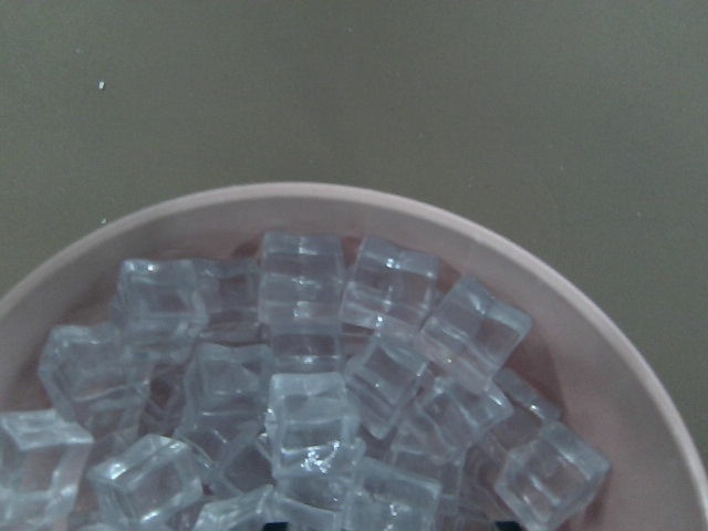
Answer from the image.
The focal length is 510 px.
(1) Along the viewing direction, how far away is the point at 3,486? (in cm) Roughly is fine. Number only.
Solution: 14
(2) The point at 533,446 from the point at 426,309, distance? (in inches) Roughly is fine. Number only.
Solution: 2
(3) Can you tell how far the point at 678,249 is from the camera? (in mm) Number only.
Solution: 211
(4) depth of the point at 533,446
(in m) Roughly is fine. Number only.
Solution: 0.15
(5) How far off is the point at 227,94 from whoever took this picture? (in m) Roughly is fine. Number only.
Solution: 0.22
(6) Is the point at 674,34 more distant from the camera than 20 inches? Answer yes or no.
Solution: no
